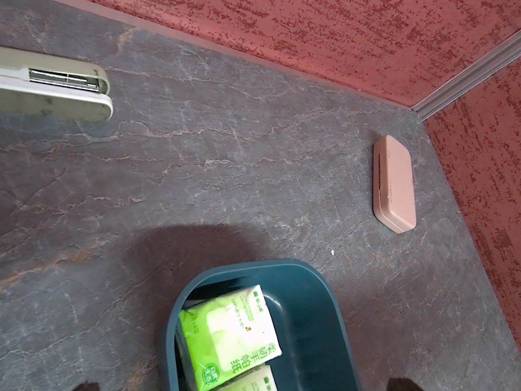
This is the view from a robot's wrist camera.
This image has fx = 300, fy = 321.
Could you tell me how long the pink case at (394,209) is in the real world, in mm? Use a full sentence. The true length of the pink case at (394,209), not its pixel size, is 165 millimeters.
